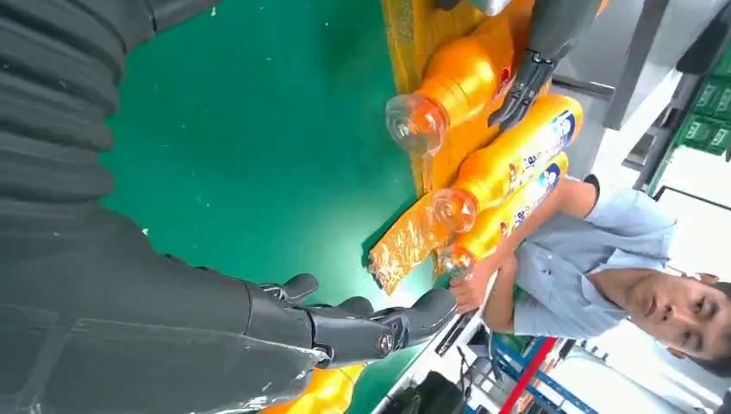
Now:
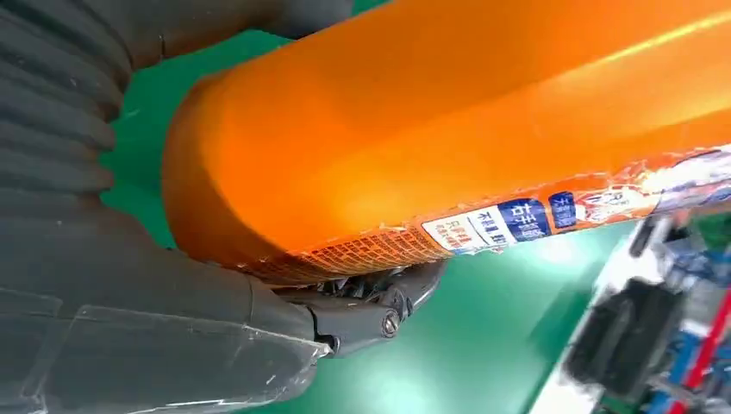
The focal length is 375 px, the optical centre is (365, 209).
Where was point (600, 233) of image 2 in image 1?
hidden
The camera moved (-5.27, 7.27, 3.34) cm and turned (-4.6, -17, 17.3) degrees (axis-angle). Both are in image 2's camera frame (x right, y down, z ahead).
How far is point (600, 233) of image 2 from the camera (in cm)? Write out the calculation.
Same point in image 1: hidden, so can't triangulate
Estimated depth ≈ 61.4 cm
